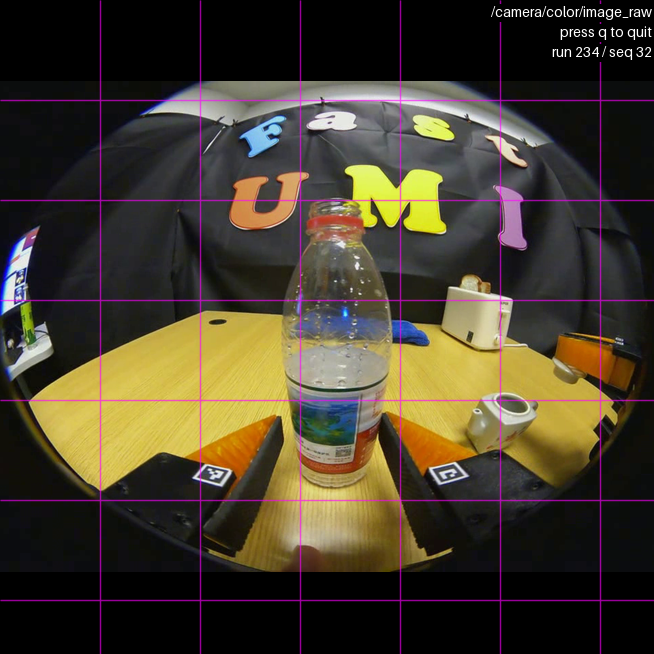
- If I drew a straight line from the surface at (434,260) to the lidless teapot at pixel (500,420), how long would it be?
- approximately 0.619 metres
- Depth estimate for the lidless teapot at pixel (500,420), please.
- approximately 0.121 metres
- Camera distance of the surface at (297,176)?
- approximately 0.595 metres
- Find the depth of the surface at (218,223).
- approximately 0.649 metres
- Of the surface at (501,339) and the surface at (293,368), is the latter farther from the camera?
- nope
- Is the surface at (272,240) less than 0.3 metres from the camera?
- nope
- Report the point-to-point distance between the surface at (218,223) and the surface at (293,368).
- approximately 0.807 metres
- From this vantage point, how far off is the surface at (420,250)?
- approximately 0.605 metres
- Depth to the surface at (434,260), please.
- approximately 0.607 metres
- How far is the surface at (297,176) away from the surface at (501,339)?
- approximately 0.856 metres
